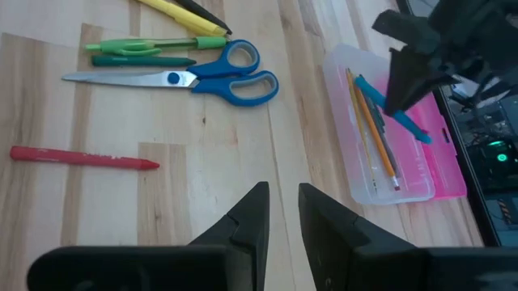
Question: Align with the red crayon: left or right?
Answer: left

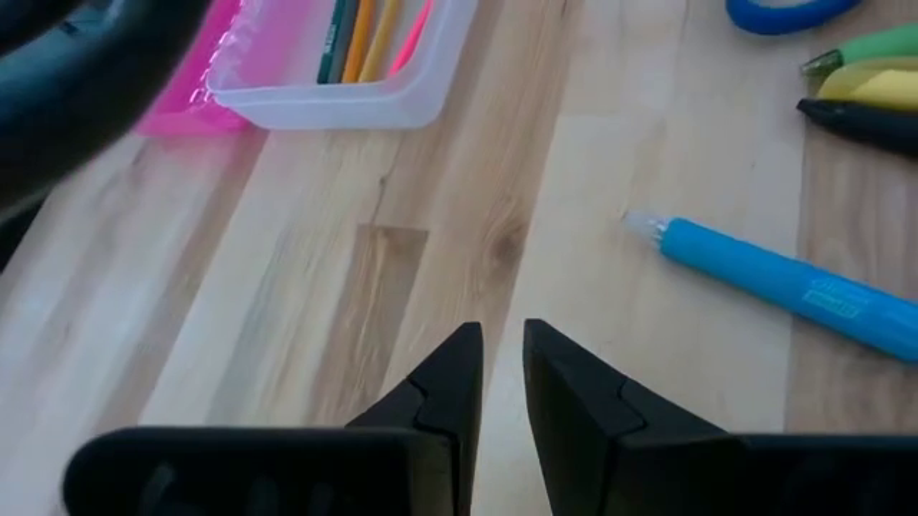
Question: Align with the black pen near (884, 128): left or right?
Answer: right

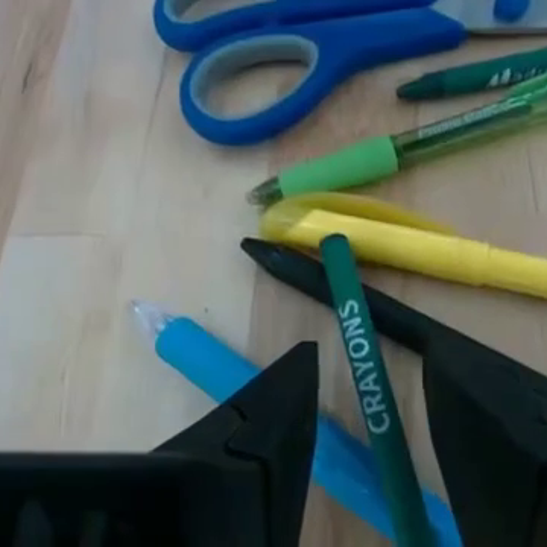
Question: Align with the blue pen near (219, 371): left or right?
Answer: left

